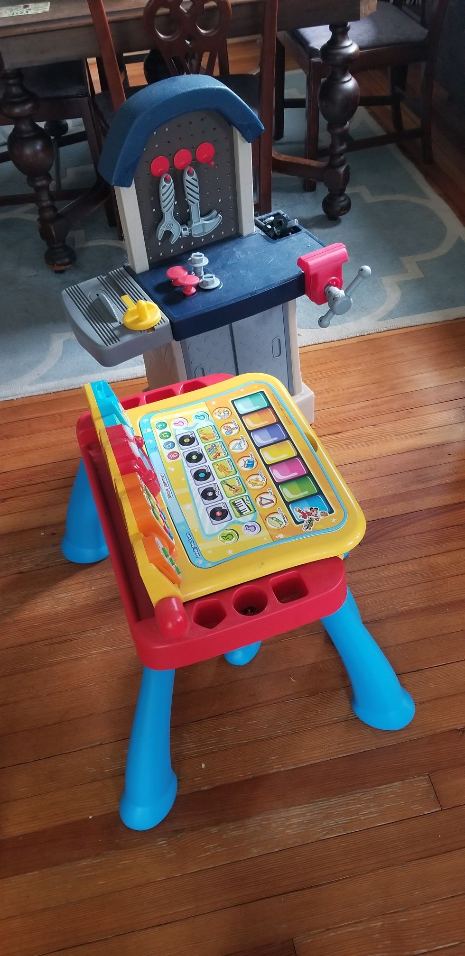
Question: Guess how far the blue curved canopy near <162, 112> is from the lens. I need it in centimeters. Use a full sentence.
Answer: From where the picture was taken, the blue curved canopy near <162, 112> is about 218.0 cm away.

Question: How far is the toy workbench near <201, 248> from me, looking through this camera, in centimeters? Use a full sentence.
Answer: Relative to the camera, the toy workbench near <201, 248> sits at a depth of 244.5 cm.

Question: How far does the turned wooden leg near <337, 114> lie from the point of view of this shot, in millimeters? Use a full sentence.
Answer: From the viewpoint of this photo, the turned wooden leg near <337, 114> is 3245 mm away.

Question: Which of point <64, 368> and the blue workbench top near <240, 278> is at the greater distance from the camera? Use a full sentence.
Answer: Checking point <64, 368> against the blue workbench top near <240, 278>, the farther from the camera turns out to be point <64, 368>.

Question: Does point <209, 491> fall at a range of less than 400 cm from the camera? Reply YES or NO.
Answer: YES.

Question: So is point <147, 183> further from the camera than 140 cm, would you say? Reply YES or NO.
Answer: YES.

